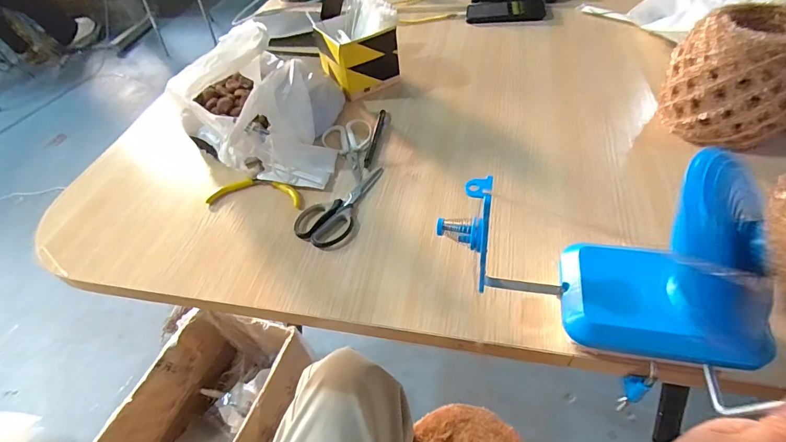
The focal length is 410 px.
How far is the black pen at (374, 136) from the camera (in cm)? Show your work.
Edge pixels: (384, 109), (365, 168)
Actual span parallel to the image plane ≈ 9.4 cm
Apparent span = √((384 - 365)² + (168 - 109)²) = 62 px
Distance = focal length × actual span / apparent span = 410 × 9.4 / 62 = 62.2 cm
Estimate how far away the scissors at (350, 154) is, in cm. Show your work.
Edge pixels: (357, 119), (357, 184)
Actual span parallel to the image plane ≈ 9.6 cm
Apparent span = 184 - 119 = 65 px
Distance = focal length × actual span / apparent span = 410 × 9.6 / 65 = 60.6 cm
